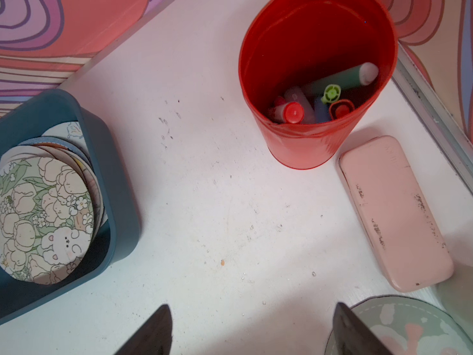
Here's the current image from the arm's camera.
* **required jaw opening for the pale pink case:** 2.9 inches
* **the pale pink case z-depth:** 9.7 inches
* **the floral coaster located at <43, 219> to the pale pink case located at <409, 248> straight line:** 19.7 inches
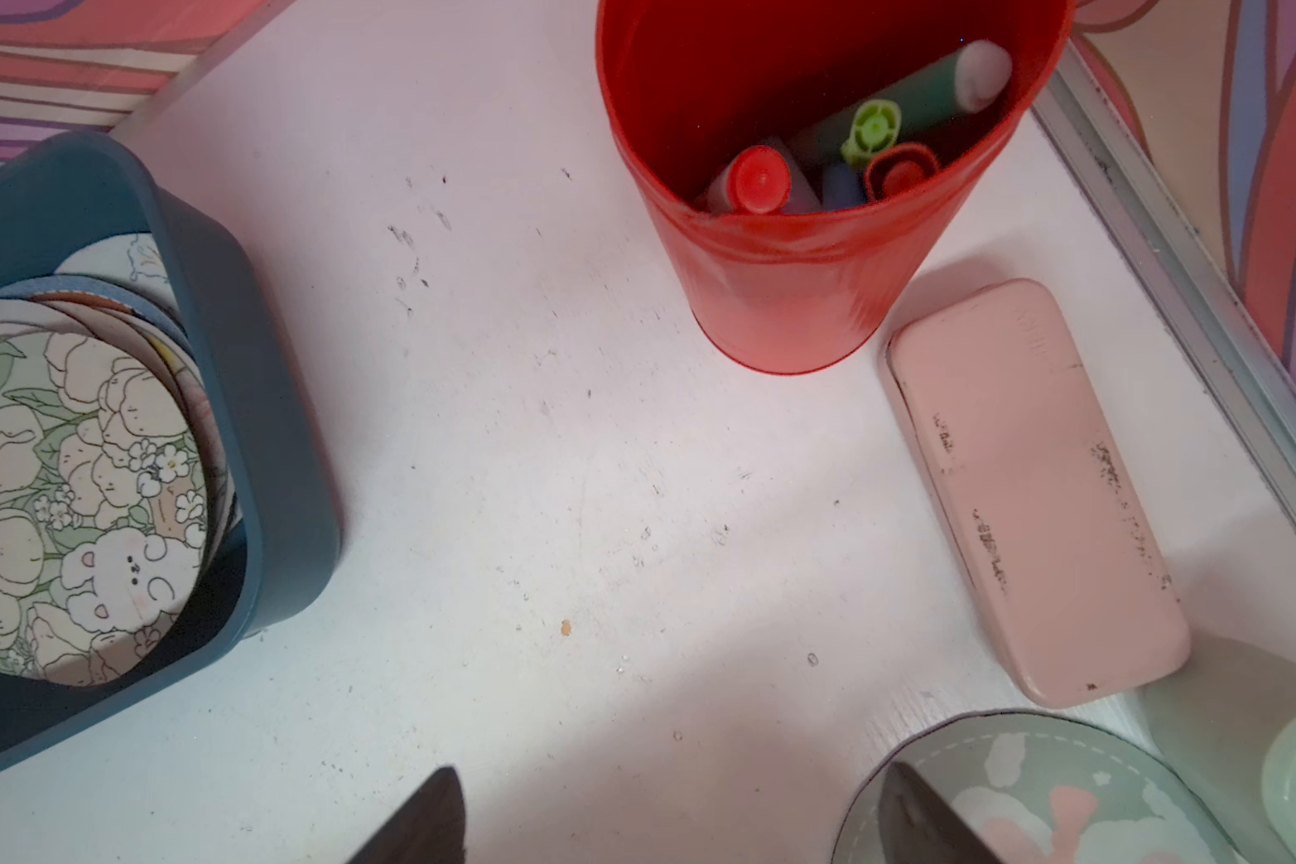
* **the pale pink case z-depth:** 9.1 inches
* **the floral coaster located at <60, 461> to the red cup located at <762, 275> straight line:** 15.3 inches
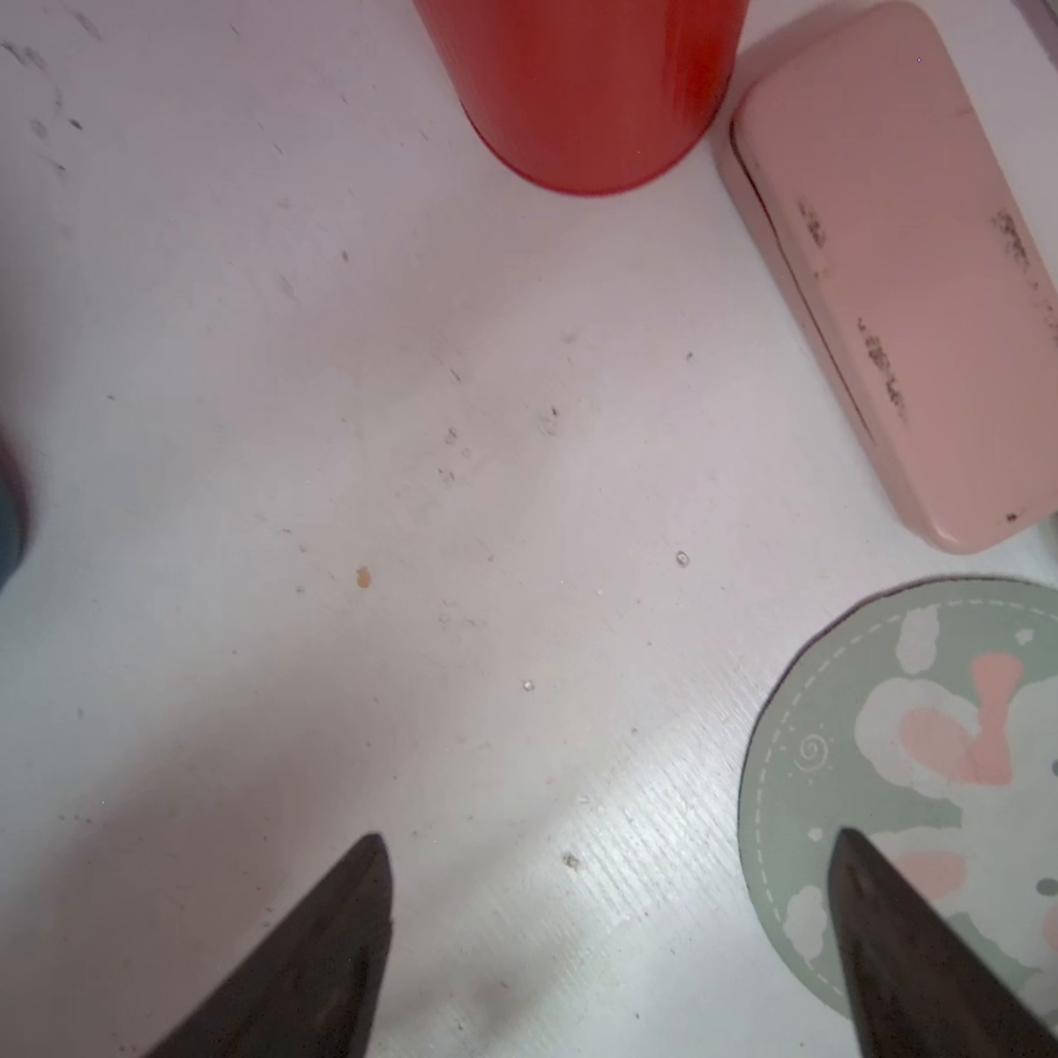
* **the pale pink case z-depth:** 7.8 inches
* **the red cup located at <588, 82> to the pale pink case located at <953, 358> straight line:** 5.5 inches
